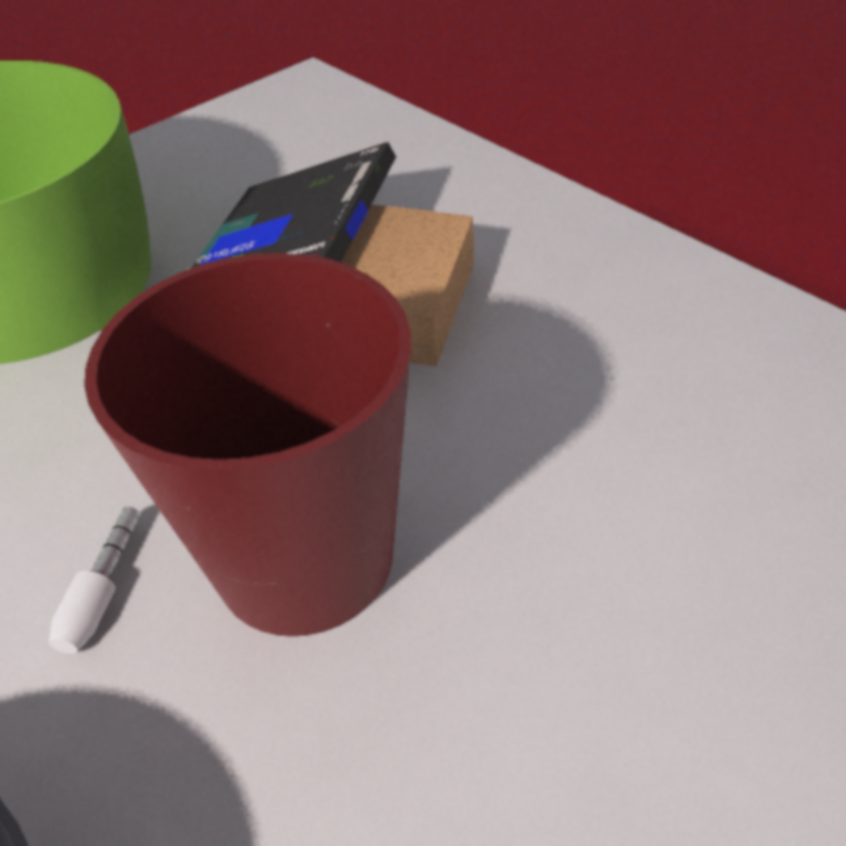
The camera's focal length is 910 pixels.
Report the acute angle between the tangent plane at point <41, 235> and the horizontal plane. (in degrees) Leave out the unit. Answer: 88
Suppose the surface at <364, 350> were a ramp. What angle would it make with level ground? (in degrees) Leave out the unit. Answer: 82
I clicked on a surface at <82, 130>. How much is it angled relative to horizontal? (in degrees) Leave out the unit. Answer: 86
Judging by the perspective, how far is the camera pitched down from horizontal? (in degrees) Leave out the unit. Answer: 46
